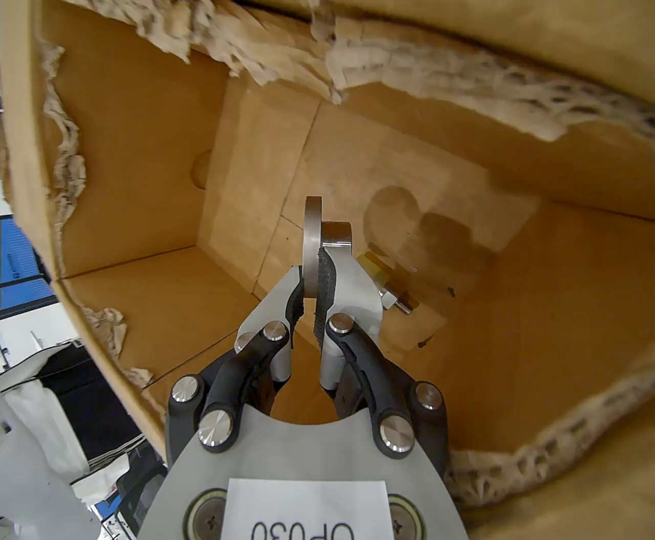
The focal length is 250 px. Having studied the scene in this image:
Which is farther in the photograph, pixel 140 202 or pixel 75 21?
pixel 140 202

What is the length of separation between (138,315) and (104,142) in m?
0.15

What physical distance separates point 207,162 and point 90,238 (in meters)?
0.14

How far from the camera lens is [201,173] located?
0.941 ft

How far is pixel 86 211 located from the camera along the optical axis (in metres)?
0.21

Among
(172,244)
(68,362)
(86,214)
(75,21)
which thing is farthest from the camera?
(68,362)

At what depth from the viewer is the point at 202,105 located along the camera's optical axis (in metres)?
0.24

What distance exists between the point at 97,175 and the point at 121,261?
0.10 meters

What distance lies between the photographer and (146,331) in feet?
0.74

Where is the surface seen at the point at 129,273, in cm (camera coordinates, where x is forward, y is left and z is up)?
(26.3, 20.3, -1.1)

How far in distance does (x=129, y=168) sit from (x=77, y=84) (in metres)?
0.07

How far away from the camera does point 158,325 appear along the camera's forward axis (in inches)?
9.19

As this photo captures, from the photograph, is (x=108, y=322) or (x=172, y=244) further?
(x=172, y=244)

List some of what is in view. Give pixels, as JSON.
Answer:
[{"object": "metal flange", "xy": [312, 240]}, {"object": "small brass fitting", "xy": [381, 279]}]

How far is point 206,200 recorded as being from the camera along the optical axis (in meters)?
0.31

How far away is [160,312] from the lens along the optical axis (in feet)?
0.81

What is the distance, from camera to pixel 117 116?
189 mm

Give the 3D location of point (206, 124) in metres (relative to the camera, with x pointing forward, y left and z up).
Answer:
(0.257, 0.116, 0.149)
